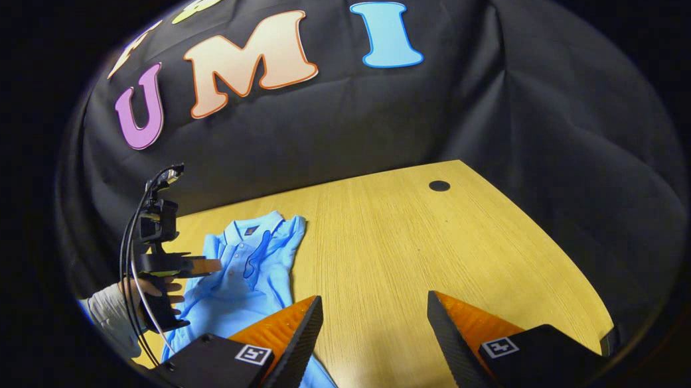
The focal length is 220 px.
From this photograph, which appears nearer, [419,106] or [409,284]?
[409,284]

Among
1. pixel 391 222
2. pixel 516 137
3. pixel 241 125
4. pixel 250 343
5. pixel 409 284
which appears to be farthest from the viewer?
pixel 516 137

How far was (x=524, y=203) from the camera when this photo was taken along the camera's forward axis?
0.59m

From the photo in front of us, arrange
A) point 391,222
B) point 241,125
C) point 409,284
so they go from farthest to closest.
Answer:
point 241,125 > point 391,222 > point 409,284

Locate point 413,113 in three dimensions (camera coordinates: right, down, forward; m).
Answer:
(0.183, -0.258, 0.532)

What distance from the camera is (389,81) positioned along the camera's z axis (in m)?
0.48

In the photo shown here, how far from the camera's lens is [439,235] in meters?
0.35

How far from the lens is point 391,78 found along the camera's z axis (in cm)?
47.3

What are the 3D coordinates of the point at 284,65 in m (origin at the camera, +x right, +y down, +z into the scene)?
(-0.167, -0.369, 0.429)

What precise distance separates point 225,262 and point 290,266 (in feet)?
0.56

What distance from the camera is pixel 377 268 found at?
12.62 inches

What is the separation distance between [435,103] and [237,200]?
2.267 ft

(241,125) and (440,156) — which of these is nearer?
(241,125)

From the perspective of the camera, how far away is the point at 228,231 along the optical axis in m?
0.49

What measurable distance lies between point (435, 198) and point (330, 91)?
398 mm

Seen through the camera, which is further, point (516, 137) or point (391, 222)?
point (516, 137)

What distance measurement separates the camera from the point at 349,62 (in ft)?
1.46

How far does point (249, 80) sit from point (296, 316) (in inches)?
22.69

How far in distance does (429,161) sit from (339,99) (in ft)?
1.14

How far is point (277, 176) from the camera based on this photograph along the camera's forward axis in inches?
23.58

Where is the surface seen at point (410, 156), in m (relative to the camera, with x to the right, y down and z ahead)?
(0.192, -0.131, 0.605)

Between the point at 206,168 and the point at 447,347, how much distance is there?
703mm

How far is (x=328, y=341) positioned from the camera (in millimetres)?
219
